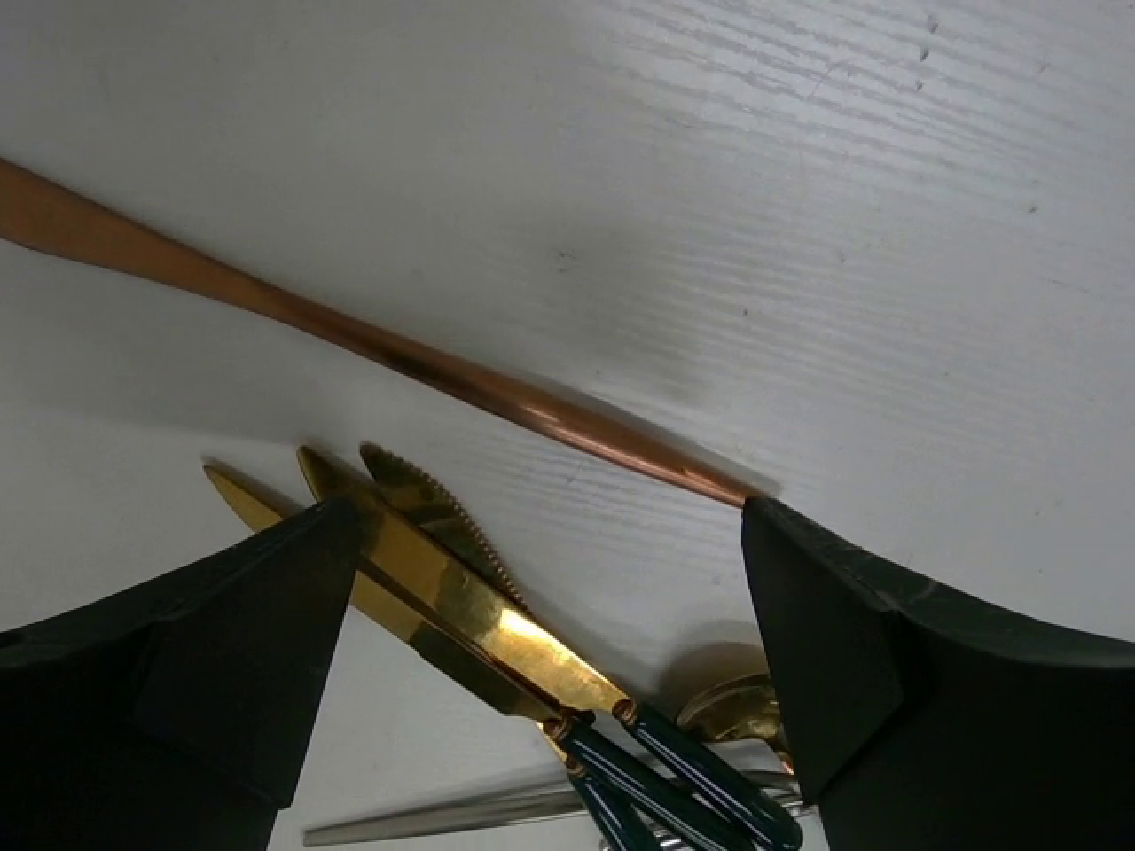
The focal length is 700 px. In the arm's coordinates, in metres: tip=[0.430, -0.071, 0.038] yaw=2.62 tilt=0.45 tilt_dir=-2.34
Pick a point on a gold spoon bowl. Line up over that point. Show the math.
Gold spoon bowl: pixel (731, 701)
Spot straight below the gripper: (538, 464)
Error right in the picture: about 0.051 m
Error up in the picture: about -0.075 m
Picture right, in the arm's axes = (cos(yaw), sin(yaw)) = (cos(2.62), sin(2.62)) = (-0.867, 0.498)
Picture up, in the arm's axes = (-sin(yaw), cos(yaw)) = (-0.498, -0.867)
Move = error right * picture right + error up * picture up = 0.051 * (-0.867, 0.498) + (-0.075) * (-0.498, -0.867) = (-0.007, 0.090) m
Target = tip + move = (0.430, -0.071) + (-0.007, 0.090) = (0.423, 0.019) m
Length of the move = sqrt((-0.007)^2 + 0.090^2) = 0.090 m
Already lined up (within 0.02 m)? 0.090 >= 0.02, so no
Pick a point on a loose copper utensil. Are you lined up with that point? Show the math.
Loose copper utensil: pixel (410, 366)
Spot straight below the gripper: (538, 464)
Error right in the picture: about -0.028 m
Error up in the picture: about 0.028 m
Picture right, in the arm's axes = (cos(yaw), sin(yaw)) = (cos(2.62), sin(2.62)) = (-0.867, 0.498)
Picture up, in the arm's axes = (-sin(yaw), cos(yaw)) = (-0.498, -0.867)
Move = error right * picture right + error up * picture up = -0.028 * (-0.867, 0.498) + 0.028 * (-0.498, -0.867) = (0.010, -0.038) m
Target = tip + move = (0.430, -0.071) + (0.010, -0.038) = (0.440, -0.109) m
Length of the move = sqrt(0.010^2 + (-0.038)^2) = 0.039 m
Lined up (within 0.02 m)? 0.039 >= 0.02, so no
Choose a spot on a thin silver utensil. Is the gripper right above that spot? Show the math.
Thin silver utensil: pixel (444, 816)
Spot straight below the gripper: (538, 464)
Error right in the picture: about -0.036 m
Error up in the picture: about -0.135 m
Picture right, in the arm's axes = (cos(yaw), sin(yaw)) = (cos(2.62), sin(2.62)) = (-0.867, 0.498)
Picture up, in the arm's axes = (-sin(yaw), cos(yaw)) = (-0.498, -0.867)
Move = error right * picture right + error up * picture up = -0.036 * (-0.867, 0.498) + (-0.135) * (-0.498, -0.867) = (0.098, 0.099) m
Target = tip + move = (0.430, -0.071) + (0.098, 0.099) = (0.528, 0.028) m
Length of the move = sqrt(0.098^2 + 0.099^2) = 0.139 m
Lined up (within 0.02 m)? 0.139 >= 0.02, so no
